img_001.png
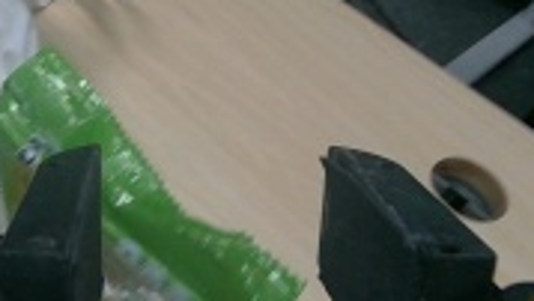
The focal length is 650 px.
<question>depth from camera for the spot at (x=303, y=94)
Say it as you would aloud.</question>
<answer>seventeen inches</answer>
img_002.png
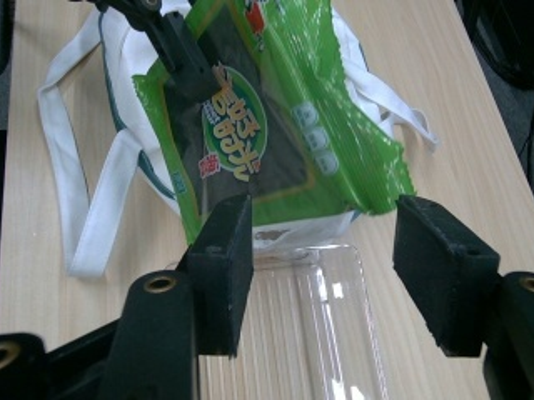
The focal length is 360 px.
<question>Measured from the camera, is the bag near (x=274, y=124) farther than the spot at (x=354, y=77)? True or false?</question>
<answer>false</answer>
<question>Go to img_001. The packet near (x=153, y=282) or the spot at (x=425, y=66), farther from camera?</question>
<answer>the spot at (x=425, y=66)</answer>
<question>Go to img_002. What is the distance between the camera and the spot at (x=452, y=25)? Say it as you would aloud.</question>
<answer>twenty-one inches</answer>
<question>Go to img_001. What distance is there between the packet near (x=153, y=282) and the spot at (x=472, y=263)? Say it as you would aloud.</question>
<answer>five inches</answer>
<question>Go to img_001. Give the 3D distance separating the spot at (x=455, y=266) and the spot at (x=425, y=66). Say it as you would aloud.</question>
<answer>seventeen inches</answer>
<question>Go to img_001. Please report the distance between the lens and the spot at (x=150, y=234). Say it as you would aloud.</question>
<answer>seven inches</answer>
